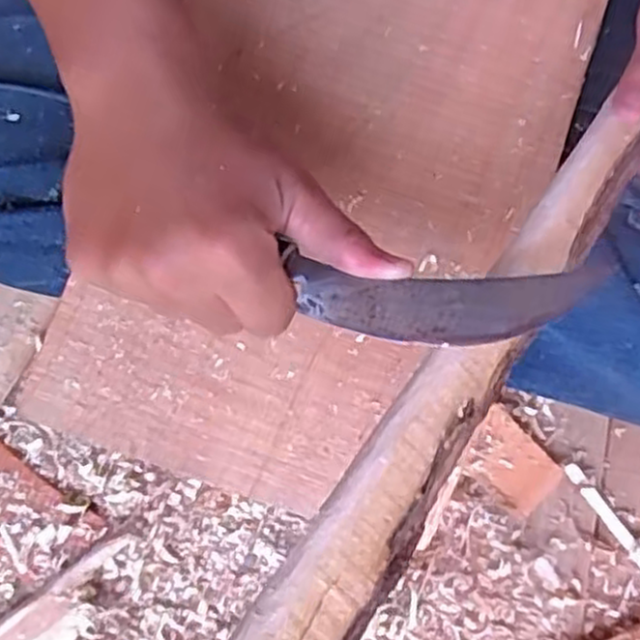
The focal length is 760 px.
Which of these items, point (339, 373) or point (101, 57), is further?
point (339, 373)

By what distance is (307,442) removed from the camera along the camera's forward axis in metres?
0.345

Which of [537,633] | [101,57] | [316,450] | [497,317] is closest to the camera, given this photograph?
[497,317]

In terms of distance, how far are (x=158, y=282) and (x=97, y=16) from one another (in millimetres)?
108

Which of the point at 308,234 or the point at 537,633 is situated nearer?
the point at 308,234

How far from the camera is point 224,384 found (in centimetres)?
34.8

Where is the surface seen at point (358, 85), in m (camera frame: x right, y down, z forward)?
(0.019, -0.115, 0.359)

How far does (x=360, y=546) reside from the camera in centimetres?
23.0

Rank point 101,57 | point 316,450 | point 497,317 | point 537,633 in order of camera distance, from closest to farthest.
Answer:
point 497,317 → point 101,57 → point 316,450 → point 537,633

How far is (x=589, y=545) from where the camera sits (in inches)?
20.89

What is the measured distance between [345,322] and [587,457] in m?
0.338

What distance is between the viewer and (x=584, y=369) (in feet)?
1.244

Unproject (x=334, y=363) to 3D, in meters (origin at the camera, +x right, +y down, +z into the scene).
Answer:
(0.007, 0.019, 0.347)

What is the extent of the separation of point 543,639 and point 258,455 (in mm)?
289

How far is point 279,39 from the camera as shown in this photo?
362 millimetres

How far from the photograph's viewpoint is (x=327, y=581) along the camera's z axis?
0.224m

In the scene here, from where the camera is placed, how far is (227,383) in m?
0.348

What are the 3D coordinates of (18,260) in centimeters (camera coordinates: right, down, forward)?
(-15.2, -3.1, 38.7)

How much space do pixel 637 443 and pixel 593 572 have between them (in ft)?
0.307

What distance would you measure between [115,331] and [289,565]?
16.8 cm

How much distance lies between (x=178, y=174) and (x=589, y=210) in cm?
16.0

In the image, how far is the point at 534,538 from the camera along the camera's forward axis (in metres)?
0.531

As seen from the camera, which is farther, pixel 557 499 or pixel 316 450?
pixel 557 499
